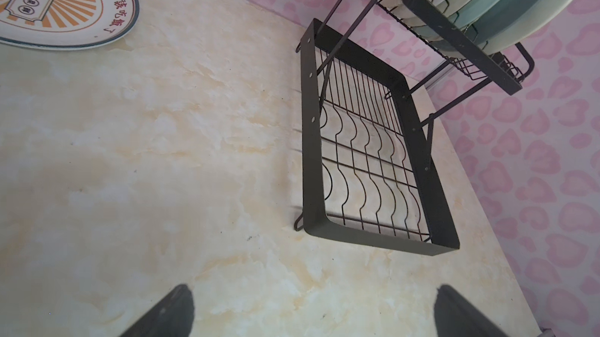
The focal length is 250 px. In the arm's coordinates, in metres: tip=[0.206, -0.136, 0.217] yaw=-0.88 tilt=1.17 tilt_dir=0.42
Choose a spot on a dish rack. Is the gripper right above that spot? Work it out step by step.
Dish rack: pixel (374, 199)
Spot straight below the gripper: (186, 332)
Offset right in the image: about 0.273 m
Offset up in the image: about 0.194 m
Image right, in the arm's axes = (cos(yaw), sin(yaw)) = (cos(-0.88), sin(-0.88)) = (0.637, -0.771)
Image up, in the arm's axes = (-sin(yaw), cos(yaw)) = (0.771, 0.637)
Move = offset right * image right + offset up * image up = 0.273 * (0.637, -0.771) + 0.194 * (0.771, 0.637) = (0.323, -0.087) m
Goal = tip + move = (0.206, -0.136) + (0.323, -0.087) = (0.529, -0.223) m
Length of the move = sqrt(0.323^2 + (-0.087)^2) = 0.335 m
Lined up (within 0.02 m)? 0.335 >= 0.02, so no
